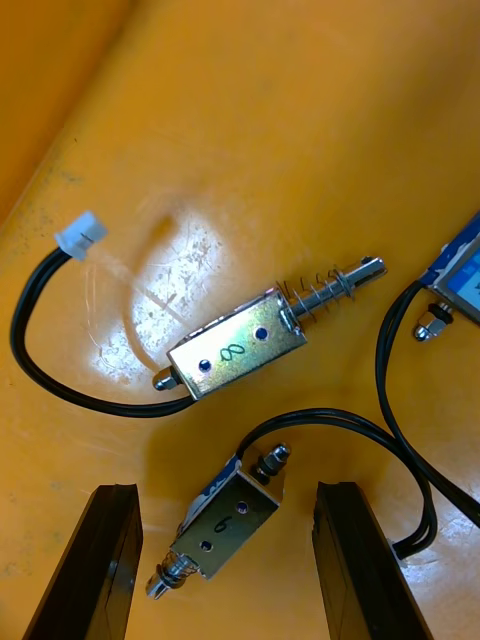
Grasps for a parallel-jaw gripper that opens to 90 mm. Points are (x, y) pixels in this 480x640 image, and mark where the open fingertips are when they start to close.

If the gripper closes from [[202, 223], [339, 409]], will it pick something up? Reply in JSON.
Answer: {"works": true}

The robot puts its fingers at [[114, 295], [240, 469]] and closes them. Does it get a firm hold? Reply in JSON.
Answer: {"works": false, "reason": "slips"}

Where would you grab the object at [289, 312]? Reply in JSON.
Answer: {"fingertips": [[241, 248], [317, 379]]}

